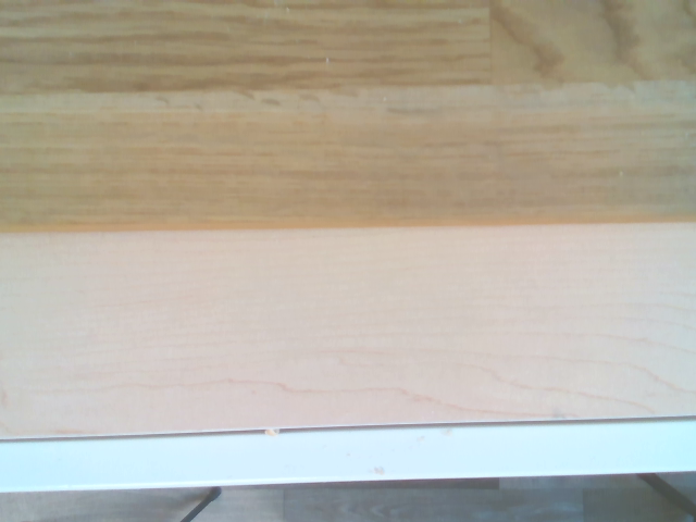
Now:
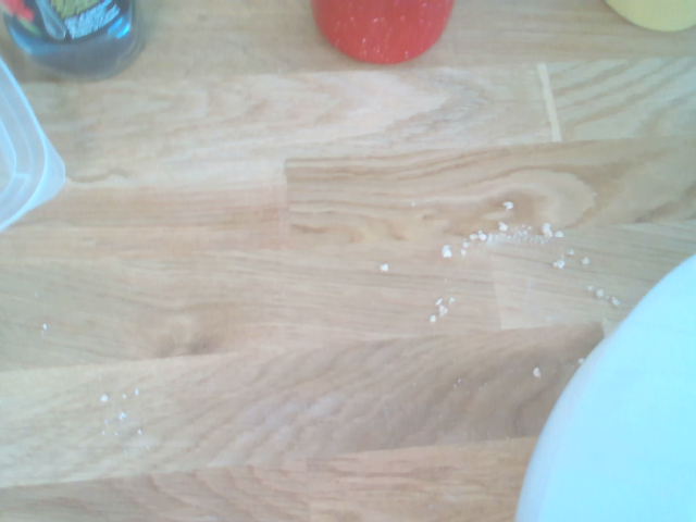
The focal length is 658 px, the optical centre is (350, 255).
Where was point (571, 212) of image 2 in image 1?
out of view
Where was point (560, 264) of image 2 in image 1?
out of view
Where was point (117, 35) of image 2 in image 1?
out of view
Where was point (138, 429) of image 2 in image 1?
out of view
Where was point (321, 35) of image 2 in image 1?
out of view
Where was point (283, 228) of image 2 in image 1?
out of view
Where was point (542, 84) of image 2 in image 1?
out of view
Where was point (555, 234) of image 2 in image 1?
out of view
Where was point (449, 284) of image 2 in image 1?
out of view
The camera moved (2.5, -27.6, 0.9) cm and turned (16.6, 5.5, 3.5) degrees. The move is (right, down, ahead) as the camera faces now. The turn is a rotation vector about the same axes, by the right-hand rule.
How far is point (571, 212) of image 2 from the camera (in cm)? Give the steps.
Match in image 1: out of view, so can't triangulate
Estimated depth ≈ 33.9 cm
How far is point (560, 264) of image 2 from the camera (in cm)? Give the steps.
Match in image 1: out of view, so can't triangulate
Estimated depth ≈ 32.8 cm
